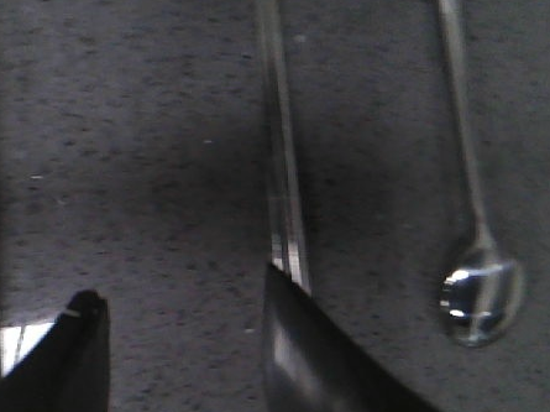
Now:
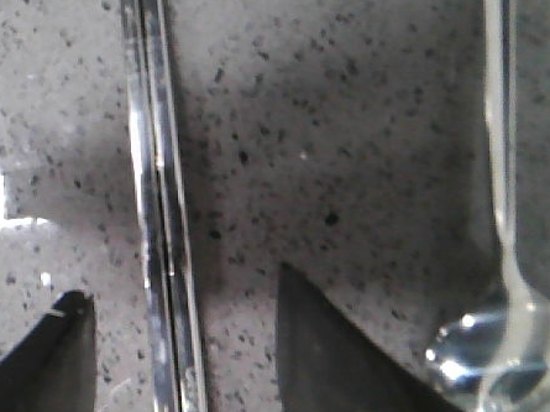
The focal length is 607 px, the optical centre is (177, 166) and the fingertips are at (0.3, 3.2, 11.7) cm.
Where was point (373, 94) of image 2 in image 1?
[397, 146]
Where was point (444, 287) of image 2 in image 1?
[447, 255]
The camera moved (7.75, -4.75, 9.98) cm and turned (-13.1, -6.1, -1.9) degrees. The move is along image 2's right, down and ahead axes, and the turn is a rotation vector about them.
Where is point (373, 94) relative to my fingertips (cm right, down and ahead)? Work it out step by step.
Same point in image 1: (397, 146)
Lens distortion: small
Without the rotation = (397, 146) rotated by (13.1, 6.1, 1.9) degrees = (486, 8)
Disparity in x = 486 - 373 = 113 px
Pixels from centre = 486 - 177 = 309 px
Depth = (focal length * move right - pixels from centre * move ahead) / disparity = (607 * 7.75 - 309 * 9.98) / 113 = (4704.25 - 3083.82) / 113 = 1620.43 / 113 = 14.3 cm
Right of the camera = (x - centre x) * depth / focal length = (373 - 177) * 14.3 / 607 = 4.6 cm
Down from the camera = (y - centre y) * depth / focal length = (94 - 166) * 14.3 / 607 = -1.7 cm
From the fingertips = (right, down, depth) - fingertips = (4.6, -1.7, 14.3) - (0.3, 3.2, 11.7) = (4.3, -4.9, 2.6) cm
Would closing now pinch that exact spot? no
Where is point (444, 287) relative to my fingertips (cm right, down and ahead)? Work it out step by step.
Same point in image 1: (447, 255)
Lens distortion: small
Without the rotation = (447, 255) rotated by (13.1, 6.1, 1.9) degrees = (525, 127)
Disparity in y = 127 - 287 = -160 px
Pixels from centre = 127 - 166 = -39 px
Depth = (focal length * move down - pixels from centre * move ahead) / disparity = (607 * (-4.75) - (-39) * 9.98) / (-160) = (-2883.25 - (-389.22)) / (-160) = -2494.03 / (-160) = 15.6 cm
Right of the camera = (x - centre x) * depth / focal length = (444 - 177) * 15.6 / 607 = 6.9 cm
Down from the camera = (y - centre y) * depth / focal length = (287 - 166) * 15.6 / 607 = 3.1 cm
From the fingertips = (right, down, depth) - fingertips = (6.9, 3.1, 15.6) - (0.3, 3.2, 11.7) = (6.6, -0.1, 3.9) cm
Would closing now pinch that exact spot? no
